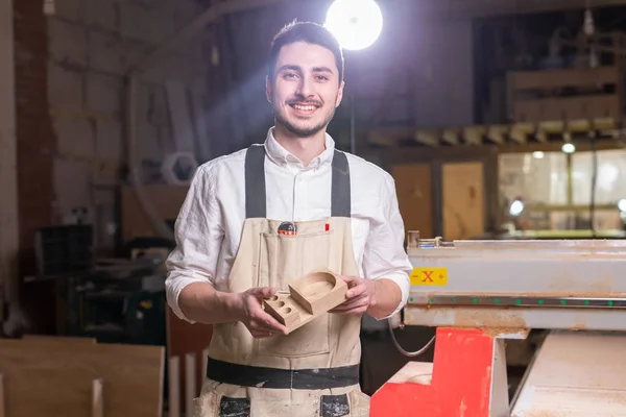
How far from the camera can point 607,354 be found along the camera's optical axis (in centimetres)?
228

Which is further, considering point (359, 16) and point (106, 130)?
point (106, 130)

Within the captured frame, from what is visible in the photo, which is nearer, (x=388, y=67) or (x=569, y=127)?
(x=569, y=127)

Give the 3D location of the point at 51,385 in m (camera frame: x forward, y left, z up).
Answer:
(2.92, 1.10, -0.75)

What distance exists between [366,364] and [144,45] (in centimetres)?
332

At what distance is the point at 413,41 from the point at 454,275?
16.0 feet

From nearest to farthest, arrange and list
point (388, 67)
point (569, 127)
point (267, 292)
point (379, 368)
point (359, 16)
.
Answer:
point (267, 292) → point (359, 16) → point (379, 368) → point (569, 127) → point (388, 67)

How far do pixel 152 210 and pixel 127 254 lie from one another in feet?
1.24

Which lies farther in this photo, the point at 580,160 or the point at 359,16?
the point at 580,160

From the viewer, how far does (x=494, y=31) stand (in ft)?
24.5

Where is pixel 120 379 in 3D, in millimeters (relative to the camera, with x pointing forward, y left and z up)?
(2816, 783, -698)

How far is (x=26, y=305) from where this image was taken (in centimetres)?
445

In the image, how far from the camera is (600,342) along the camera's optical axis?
2426 millimetres

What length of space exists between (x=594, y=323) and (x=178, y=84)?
16.2 ft

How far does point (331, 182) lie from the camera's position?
1.33 metres

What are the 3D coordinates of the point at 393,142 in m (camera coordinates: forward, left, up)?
(5.73, -0.67, 0.55)

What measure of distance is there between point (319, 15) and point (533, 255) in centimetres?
407

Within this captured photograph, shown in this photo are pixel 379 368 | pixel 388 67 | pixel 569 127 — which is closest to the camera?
pixel 379 368

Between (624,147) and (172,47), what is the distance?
3.89m

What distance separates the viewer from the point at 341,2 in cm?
275

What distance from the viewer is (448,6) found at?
227 inches

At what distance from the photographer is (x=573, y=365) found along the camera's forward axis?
2.20m

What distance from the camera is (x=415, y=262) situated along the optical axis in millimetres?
1916
